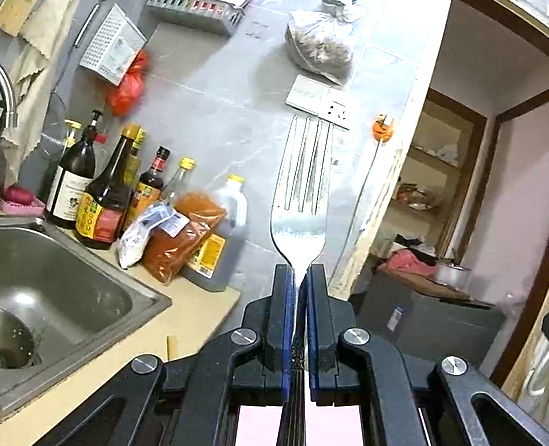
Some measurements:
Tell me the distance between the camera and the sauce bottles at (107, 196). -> 22.5 inches
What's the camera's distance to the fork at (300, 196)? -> 5.6 inches
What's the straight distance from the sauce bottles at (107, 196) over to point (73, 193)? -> 3.5 inches
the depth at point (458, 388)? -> 2.2 inches
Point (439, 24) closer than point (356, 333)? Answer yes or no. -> No
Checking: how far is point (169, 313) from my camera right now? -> 19.4 inches
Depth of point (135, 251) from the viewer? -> 23.2 inches
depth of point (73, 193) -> 22.6 inches
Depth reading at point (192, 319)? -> 20.2 inches
